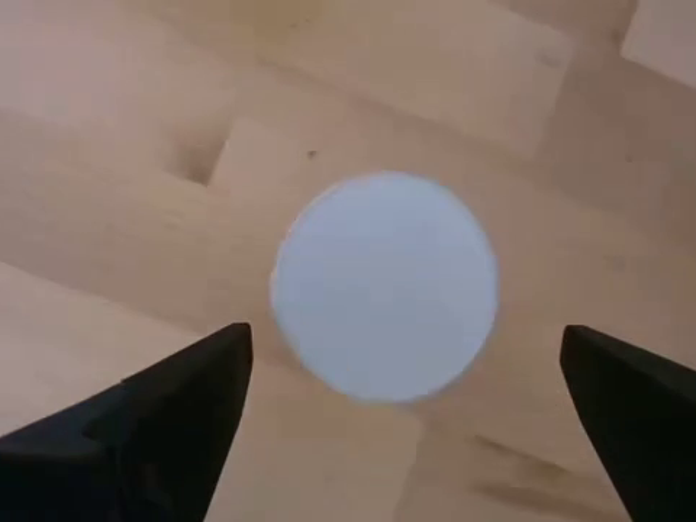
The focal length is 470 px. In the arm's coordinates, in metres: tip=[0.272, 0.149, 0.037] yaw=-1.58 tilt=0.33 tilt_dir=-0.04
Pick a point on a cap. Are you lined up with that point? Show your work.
Cap: pixel (384, 284)
Where the gripper would land: (413, 342)
Error right in the picture ≈ -0.008 m
Error up in the picture ≈ 0.015 m
Picture right, in the arm's axes = (cos(yaw), sin(yaw)) = (cos(-1.58), sin(-1.58)) = (-0.009, -1.000)
Picture up, in the arm's axes = (-sin(yaw), cos(yaw)) = (1.000, -0.009)
Move = error right · picture right + error up · picture up = -0.008 · (-0.009, -1.000) + 0.015 · (1.000, -0.009) = (0.015, 0.008) m
Target = tip + move = (0.272, 0.149) + (0.015, 0.008) = (0.287, 0.157) m
Distance to move = √(0.015² + 0.008²) = 0.017 m
Lined up (within 0.02 m)? 0.017 < 0.02, so yes
